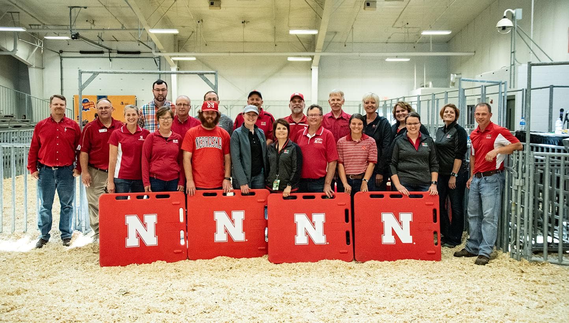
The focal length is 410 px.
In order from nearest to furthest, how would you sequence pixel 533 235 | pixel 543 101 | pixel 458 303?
1. pixel 458 303
2. pixel 533 235
3. pixel 543 101

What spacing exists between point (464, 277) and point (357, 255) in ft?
3.73

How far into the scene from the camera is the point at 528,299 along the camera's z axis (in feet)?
11.5

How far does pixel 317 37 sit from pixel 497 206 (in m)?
14.6

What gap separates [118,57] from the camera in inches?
859

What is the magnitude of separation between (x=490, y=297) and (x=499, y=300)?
0.28ft

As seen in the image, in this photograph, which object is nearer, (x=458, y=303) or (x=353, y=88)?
(x=458, y=303)

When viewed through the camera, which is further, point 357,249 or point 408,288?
point 357,249

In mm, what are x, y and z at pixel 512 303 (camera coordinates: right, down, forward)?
(1909, 1195, 3410)

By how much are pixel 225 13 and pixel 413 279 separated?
1684 centimetres

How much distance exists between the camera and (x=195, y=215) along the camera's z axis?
15.5 ft

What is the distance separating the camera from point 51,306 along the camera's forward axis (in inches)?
132

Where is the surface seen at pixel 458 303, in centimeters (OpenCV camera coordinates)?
(146, 119, 341)

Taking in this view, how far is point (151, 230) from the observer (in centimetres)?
463

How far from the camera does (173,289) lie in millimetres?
3738

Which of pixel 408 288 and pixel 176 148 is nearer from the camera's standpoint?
pixel 408 288

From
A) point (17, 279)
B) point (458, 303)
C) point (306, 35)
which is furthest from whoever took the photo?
point (306, 35)

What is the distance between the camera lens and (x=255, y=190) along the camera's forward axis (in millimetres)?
4770

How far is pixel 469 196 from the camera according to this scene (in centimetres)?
484

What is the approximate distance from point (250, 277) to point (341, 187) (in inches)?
73.2

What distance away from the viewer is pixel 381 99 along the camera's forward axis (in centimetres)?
2186

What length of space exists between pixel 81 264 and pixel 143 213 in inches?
34.7

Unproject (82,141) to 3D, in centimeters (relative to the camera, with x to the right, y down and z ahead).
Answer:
(-259, -25, 520)
